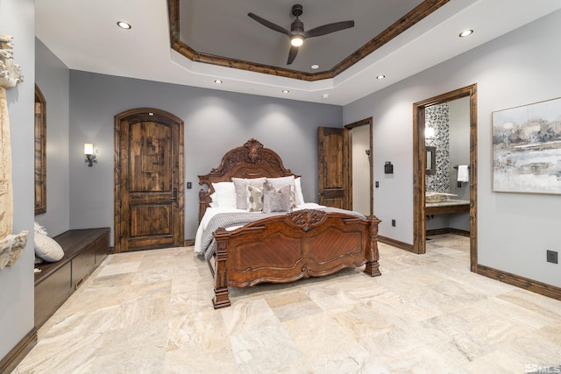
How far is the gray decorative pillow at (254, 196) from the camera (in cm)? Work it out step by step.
Edges: (254, 186), (256, 211)
Real size: about 37.9 cm
Size in the image = sqrt((256 - 254)^2 + (211 - 186)^2) = 25 px
Focal length: about 250 px
Distance = focal length * real size / size in the image = 250 * 37.9 / 25 = 379.0 cm
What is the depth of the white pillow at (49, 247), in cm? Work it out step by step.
Edges: (33, 236), (64, 255)
Real size: about 32.7 cm
Size in the image = sqrt((64 - 33)^2 + (255 - 236)^2) = 36 px
Distance = focal length * real size / size in the image = 250 * 32.7 / 36 = 227.1 cm
